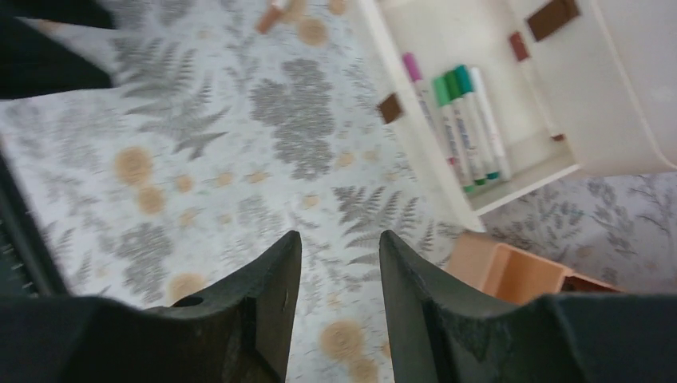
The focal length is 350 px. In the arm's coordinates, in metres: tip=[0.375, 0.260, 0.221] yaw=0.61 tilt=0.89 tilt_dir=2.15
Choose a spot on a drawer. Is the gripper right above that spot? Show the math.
Drawer: pixel (454, 32)
Spot straight below the gripper: (334, 215)
Error right in the picture ≈ 0.130 m
Error up in the picture ≈ 0.197 m
Picture right, in the arm's axes = (cos(yaw), sin(yaw)) = (cos(0.61), sin(0.61)) = (0.820, 0.573)
Picture up, in the arm's axes = (-sin(yaw), cos(yaw)) = (-0.573, 0.820)
Move = error right · picture right + error up · picture up = 0.130 · (0.820, 0.573) + 0.197 · (-0.573, 0.820) = (-0.006, 0.236) m
New position = tip + move = (0.375, 0.260) + (-0.006, 0.236) = (0.369, 0.496) m
Distance to move = √((-0.006)² + 0.236²) = 0.236 m
Lined up (within 0.02 m)? 0.236 ≥ 0.02, so no
